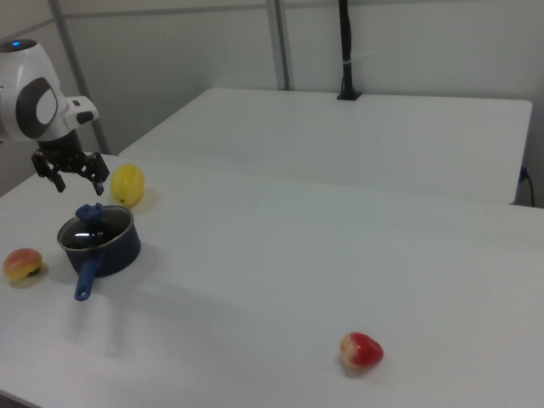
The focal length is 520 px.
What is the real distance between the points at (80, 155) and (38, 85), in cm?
20.4
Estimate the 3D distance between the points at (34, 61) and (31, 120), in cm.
10.9
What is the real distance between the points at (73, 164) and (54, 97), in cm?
18.4
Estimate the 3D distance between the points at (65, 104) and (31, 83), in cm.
11.6
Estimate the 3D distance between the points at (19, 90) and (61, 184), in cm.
32.7
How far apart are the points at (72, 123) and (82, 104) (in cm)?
4.8
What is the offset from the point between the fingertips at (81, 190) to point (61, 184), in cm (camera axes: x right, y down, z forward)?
-4.3, -1.3, 0.0
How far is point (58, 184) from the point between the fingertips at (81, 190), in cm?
4.8
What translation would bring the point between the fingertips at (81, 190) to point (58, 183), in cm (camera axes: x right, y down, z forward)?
-4.5, -1.6, -1.3
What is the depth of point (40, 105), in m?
0.860
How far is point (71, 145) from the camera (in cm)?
101.8
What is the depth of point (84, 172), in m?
1.067
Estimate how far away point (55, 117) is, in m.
0.956
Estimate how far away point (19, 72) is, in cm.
85.6
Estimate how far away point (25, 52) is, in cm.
86.7
